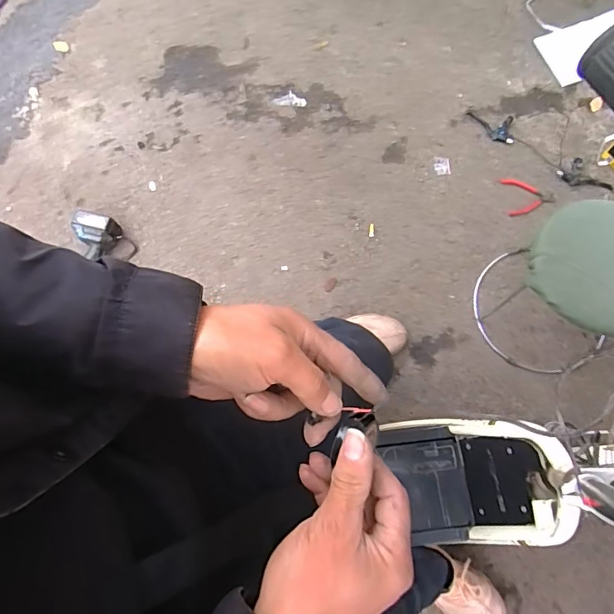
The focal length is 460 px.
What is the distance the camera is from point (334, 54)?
59.66 inches

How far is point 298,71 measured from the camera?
1.488m

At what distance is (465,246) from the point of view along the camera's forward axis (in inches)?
50.94

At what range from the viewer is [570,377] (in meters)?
1.174

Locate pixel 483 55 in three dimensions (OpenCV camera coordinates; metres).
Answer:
(0.561, -0.800, 1.475)

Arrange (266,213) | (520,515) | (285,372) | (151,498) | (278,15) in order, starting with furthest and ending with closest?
1. (278,15)
2. (266,213)
3. (520,515)
4. (151,498)
5. (285,372)

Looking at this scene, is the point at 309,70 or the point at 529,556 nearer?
the point at 529,556

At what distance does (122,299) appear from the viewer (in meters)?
0.279

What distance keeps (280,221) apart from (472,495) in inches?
33.84

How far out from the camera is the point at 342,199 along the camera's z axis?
1356mm

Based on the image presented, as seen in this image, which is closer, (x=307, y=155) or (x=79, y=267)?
(x=79, y=267)

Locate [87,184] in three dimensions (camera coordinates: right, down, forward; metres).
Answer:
(-0.661, -0.367, 1.398)

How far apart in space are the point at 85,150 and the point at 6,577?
145.3 cm

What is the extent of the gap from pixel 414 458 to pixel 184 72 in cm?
136.3

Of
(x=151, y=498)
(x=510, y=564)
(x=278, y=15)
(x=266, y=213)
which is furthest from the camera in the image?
(x=278, y=15)

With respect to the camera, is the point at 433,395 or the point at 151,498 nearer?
the point at 151,498

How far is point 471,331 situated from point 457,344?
5.1cm

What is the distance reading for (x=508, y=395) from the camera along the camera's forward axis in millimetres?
1197

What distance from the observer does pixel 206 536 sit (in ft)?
1.124

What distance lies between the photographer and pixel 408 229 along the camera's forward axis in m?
1.322

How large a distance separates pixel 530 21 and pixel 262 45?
86.8 centimetres

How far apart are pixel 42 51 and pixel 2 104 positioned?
23.1cm

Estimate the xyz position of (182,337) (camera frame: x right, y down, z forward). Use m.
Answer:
(-0.075, 0.018, 0.279)
